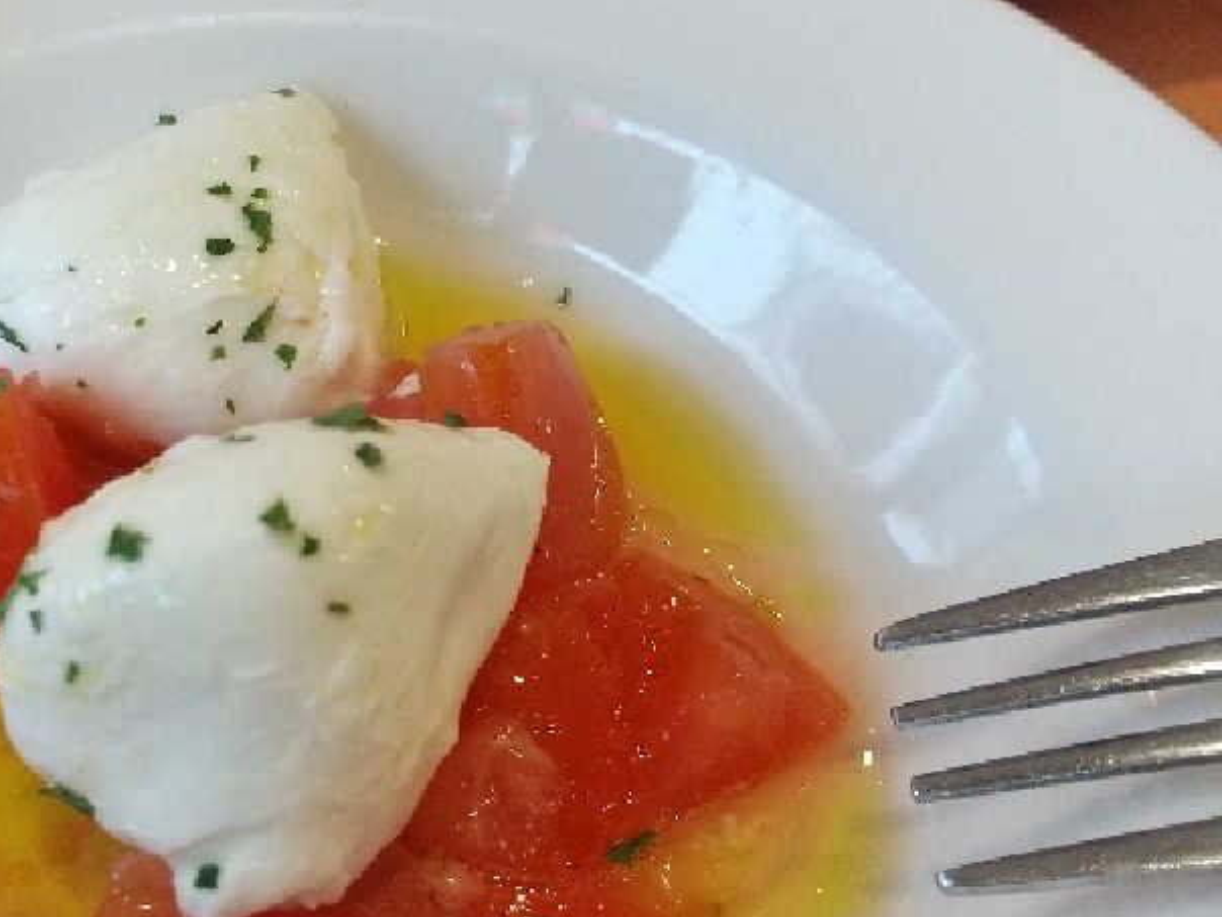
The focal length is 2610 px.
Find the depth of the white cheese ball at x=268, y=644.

15.8cm.

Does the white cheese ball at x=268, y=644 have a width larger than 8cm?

No.

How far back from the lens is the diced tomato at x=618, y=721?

17.5cm.

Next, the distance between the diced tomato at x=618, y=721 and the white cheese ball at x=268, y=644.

2.9cm.

